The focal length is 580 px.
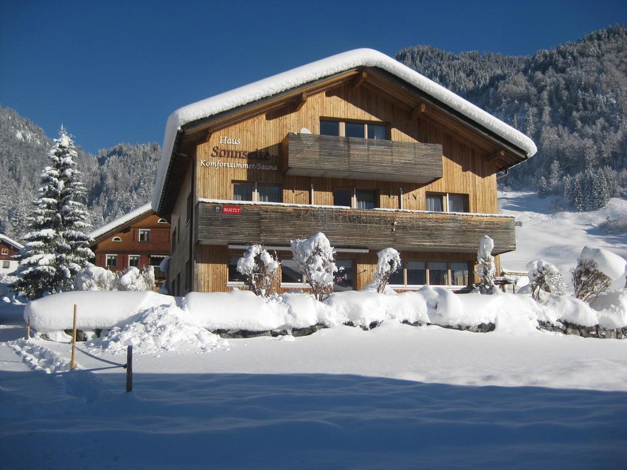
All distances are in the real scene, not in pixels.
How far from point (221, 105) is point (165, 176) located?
6.27 metres

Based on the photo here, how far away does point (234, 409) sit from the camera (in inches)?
263

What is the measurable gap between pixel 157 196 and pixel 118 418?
22709mm

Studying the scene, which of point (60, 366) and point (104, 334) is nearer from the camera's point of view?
point (60, 366)

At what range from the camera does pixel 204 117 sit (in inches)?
756

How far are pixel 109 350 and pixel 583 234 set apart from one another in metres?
78.6

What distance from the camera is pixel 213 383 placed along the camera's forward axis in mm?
8438

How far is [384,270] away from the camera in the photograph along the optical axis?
1728cm

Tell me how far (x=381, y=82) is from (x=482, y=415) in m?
17.8

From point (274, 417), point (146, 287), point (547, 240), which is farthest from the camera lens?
point (547, 240)

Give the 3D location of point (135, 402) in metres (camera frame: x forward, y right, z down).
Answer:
(6.91, -2.13, 2.00)

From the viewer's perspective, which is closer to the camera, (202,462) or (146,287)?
(202,462)

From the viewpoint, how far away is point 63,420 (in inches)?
240

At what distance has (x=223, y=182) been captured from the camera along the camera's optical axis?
67.9ft

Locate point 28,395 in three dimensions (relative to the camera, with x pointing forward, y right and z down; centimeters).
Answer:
(753, -370, 208)

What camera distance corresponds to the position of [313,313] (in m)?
13.7

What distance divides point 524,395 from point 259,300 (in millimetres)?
7508

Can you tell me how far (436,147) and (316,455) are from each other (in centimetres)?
1816

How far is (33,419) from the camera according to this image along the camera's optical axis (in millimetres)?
6133

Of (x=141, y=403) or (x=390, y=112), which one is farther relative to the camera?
(x=390, y=112)

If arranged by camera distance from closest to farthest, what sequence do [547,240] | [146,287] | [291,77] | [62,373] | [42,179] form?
[62,373], [291,77], [146,287], [42,179], [547,240]

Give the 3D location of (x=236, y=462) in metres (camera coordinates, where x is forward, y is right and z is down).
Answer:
(4.85, -0.65, 1.90)

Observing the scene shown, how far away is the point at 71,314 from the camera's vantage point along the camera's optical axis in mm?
13297
